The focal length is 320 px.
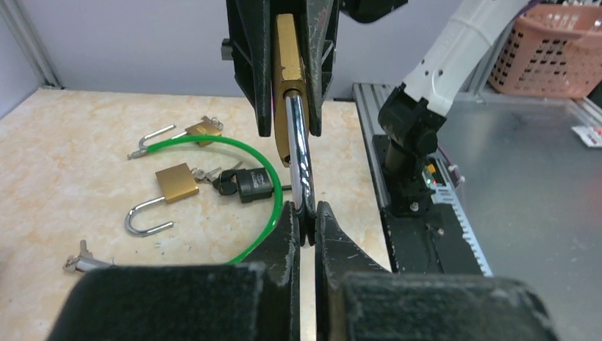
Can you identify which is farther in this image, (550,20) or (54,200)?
(550,20)

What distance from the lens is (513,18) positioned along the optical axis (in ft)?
1.215

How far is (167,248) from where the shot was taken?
1.415 ft

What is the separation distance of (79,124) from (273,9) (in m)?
0.609

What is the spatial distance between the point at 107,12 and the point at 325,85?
0.675 meters

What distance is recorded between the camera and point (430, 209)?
0.486 metres

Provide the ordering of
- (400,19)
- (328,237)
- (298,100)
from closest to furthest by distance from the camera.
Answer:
1. (328,237)
2. (298,100)
3. (400,19)

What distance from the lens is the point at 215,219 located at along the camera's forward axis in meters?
0.470

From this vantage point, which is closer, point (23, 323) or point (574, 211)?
point (23, 323)

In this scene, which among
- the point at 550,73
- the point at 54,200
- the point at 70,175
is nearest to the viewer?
the point at 54,200

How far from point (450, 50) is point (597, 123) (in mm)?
565

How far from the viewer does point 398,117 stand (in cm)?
45.1

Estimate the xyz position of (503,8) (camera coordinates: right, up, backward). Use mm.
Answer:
(235, 188, -357)

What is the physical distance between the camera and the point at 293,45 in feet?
0.492

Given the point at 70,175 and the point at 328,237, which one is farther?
the point at 70,175

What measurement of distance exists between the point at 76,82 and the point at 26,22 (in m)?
0.144

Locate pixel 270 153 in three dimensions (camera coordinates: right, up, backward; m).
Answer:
(-0.056, 0.030, -0.580)

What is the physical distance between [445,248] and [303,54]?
1.249ft

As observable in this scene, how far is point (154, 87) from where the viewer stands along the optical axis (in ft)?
2.564

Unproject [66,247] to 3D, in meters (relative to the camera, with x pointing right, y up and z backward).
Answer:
(-0.312, -0.102, -0.427)

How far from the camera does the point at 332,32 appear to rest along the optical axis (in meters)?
0.199

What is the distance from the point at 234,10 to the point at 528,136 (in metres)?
0.697

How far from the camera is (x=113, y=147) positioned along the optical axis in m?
0.576
